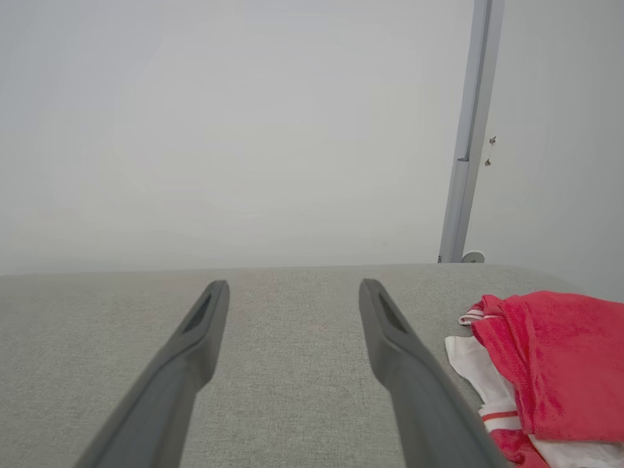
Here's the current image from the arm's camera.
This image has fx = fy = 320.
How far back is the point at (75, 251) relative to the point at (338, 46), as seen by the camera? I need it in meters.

0.167 m

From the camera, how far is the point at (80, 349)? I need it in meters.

0.312 m

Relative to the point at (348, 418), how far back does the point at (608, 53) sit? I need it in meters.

0.273 m

